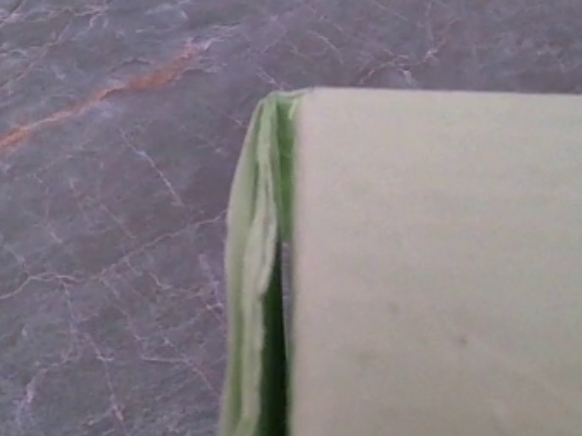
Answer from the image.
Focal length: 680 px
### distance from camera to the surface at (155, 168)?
18.0 centimetres

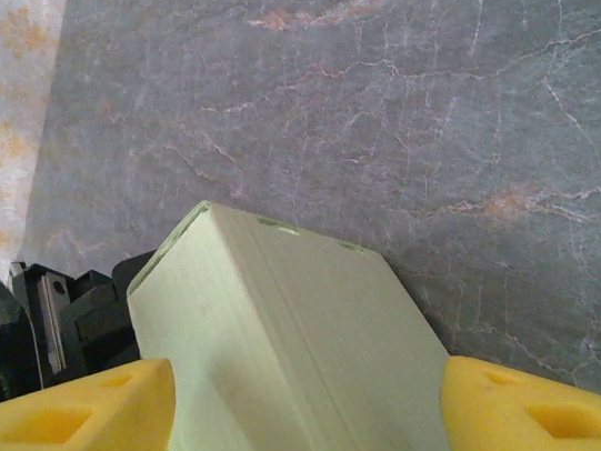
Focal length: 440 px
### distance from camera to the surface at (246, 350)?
9.7 centimetres

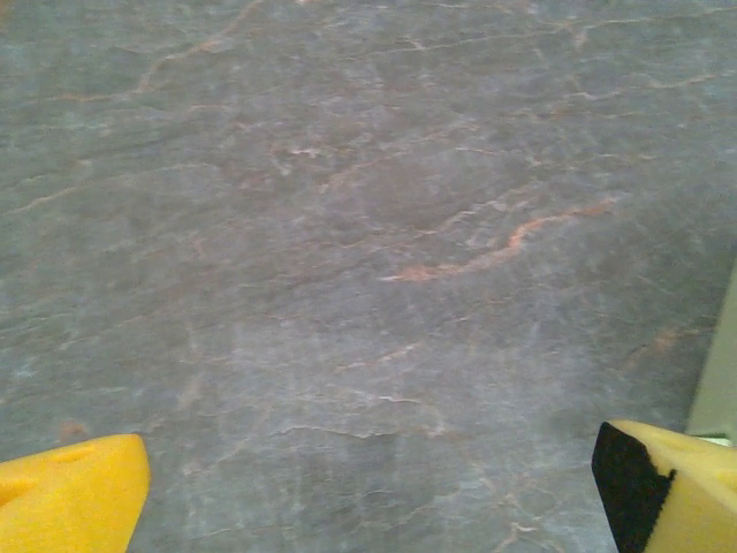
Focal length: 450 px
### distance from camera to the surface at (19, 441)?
27.7 centimetres

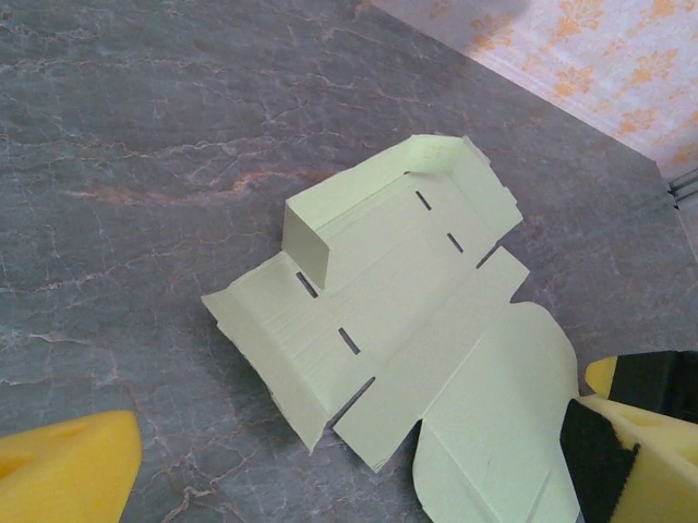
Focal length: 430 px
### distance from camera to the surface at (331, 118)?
35.3 centimetres

